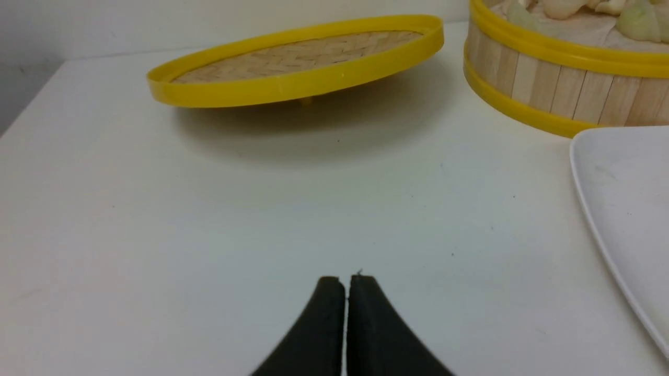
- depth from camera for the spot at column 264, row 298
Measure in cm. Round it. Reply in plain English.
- The spot at column 264, row 298 sits about 28 centimeters away.
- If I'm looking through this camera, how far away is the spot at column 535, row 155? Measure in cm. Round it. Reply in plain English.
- About 36 centimeters.
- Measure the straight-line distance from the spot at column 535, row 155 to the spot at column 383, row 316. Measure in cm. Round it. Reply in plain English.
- About 31 centimeters.
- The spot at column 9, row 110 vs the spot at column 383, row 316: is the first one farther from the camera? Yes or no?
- Yes
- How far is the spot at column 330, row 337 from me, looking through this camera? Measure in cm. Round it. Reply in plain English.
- 8 centimeters or so.
